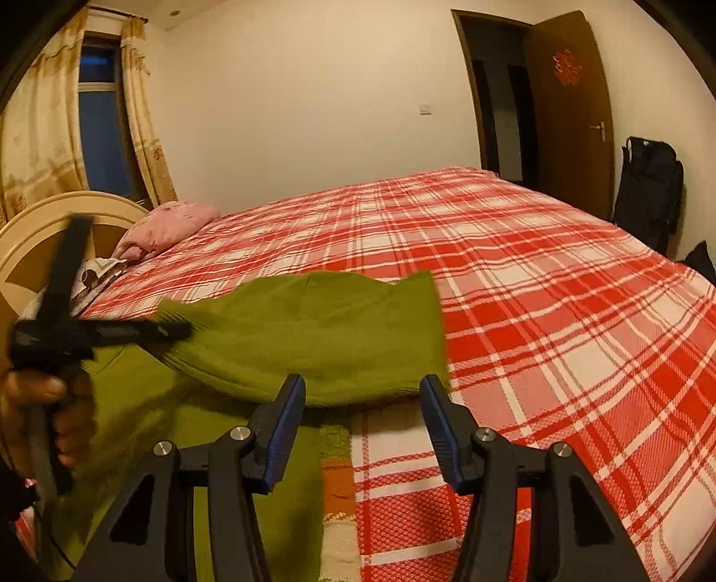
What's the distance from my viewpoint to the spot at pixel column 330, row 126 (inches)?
65.1in.
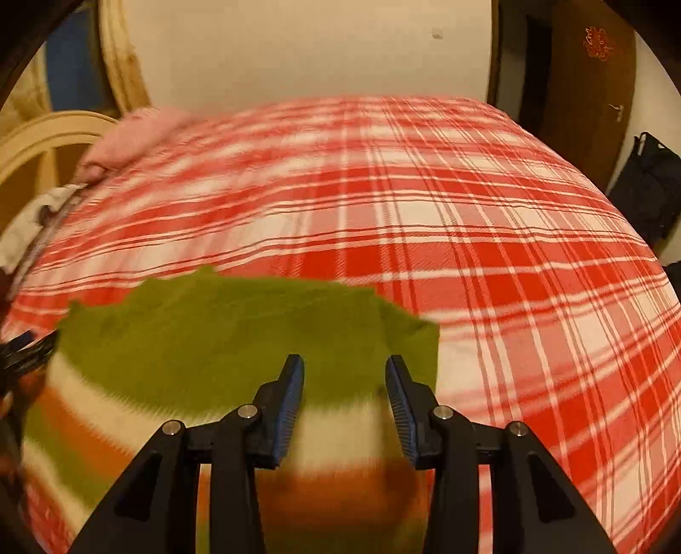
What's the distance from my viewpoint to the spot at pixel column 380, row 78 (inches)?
50.2in.
